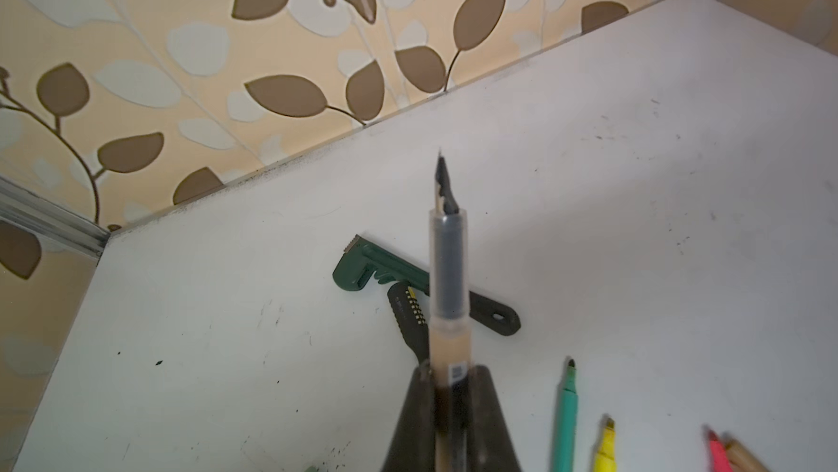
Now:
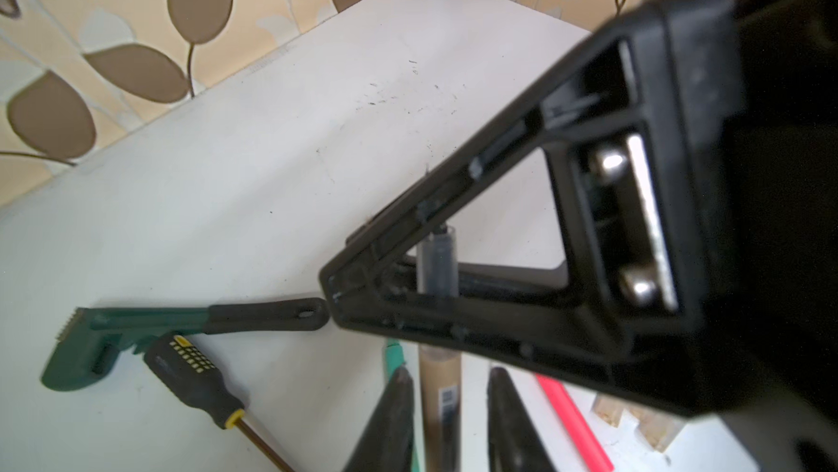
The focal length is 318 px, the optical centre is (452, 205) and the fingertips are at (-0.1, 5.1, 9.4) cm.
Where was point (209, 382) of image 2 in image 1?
[423, 334]
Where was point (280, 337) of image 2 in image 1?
[474, 325]
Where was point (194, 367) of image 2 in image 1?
[416, 318]
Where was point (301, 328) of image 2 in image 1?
[495, 329]
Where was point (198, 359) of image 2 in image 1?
[418, 312]
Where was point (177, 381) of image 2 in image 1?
[405, 322]
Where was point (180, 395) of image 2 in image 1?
[404, 334]
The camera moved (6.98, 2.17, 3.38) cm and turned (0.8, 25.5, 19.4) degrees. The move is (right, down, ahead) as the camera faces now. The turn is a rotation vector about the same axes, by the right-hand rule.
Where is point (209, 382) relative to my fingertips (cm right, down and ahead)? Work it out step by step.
Same point in image 1: (423, 334)
Lens distortion: small
Without the rotation = (423, 334) rotated by (-0.8, -25.5, -19.4) degrees = (321, 383)
Shift in x = 321 - 209 = 112 px
Pixels from centre = 321 - 452 = -131 px
Depth = (focal length * move right - pixels from centre * move ahead) / shift = (318 * 6.98 - (-131) * 3.38) / 112 = (2219.64 - (-442.78)) / 112 = 2662.42 / 112 = 23.8 cm
Right of the camera ≈ -18.2 cm
Down from the camera ≈ 12.4 cm
From the fingertips = (right, down, depth) - fingertips = (-18.2, 12.4, 23.8) - (-0.1, 5.1, 9.4) = (-18.1, 7.3, 14.4) cm
Between the fingers? no
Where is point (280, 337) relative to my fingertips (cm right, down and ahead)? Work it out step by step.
Same point in image 1: (474, 325)
Lens distortion: small
Without the rotation = (474, 325) rotated by (-0.8, -25.5, -19.4) degrees = (372, 345)
Shift in x = 372 - 280 = 92 px
Pixels from centre = 372 - 452 = -80 px
Depth = (focal length * move right - pixels from centre * move ahead) / shift = (318 * 6.98 - (-80) * 3.38) / 92 = (2219.64 - (-270.4)) / 92 = 2490.04 / 92 = 27.1 cm
Right of the camera ≈ -14.7 cm
Down from the camera ≈ 10.5 cm
From the fingertips = (right, down, depth) - fingertips = (-14.7, 10.5, 27.1) - (-0.1, 5.1, 9.4) = (-14.6, 5.4, 17.7) cm
Between the fingers? no
